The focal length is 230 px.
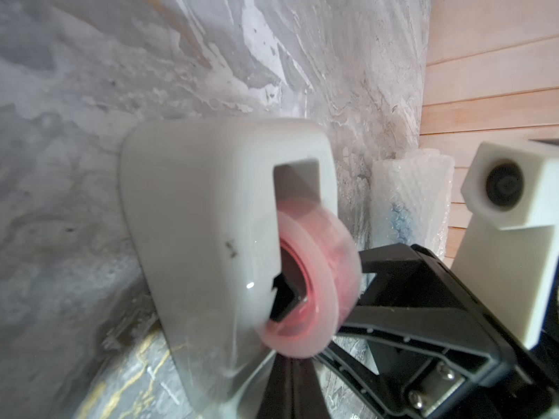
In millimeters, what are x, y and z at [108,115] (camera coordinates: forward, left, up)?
(75, 51, 27)

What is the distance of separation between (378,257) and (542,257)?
0.071 m

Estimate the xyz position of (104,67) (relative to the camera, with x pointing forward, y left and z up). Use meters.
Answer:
(0.073, 0.051, 0.039)

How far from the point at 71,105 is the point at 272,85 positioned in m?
0.085

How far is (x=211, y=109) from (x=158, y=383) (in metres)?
0.105

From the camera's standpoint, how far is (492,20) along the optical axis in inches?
15.04

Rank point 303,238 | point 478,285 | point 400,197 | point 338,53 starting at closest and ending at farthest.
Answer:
point 303,238 < point 478,285 < point 338,53 < point 400,197

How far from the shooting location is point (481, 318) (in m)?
0.102

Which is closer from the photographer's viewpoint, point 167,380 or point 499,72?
point 167,380

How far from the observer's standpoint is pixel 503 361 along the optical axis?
88mm

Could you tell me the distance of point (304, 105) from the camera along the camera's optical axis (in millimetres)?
148

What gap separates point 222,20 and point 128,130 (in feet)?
0.195

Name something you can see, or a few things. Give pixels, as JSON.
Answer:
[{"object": "pale grey plastic tape dispenser", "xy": [195, 225]}]

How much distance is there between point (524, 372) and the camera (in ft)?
0.295

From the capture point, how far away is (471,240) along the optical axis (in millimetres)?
124

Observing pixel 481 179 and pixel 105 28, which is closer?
pixel 105 28

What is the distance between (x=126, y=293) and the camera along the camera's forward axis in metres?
0.082

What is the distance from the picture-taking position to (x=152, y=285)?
0.084 metres
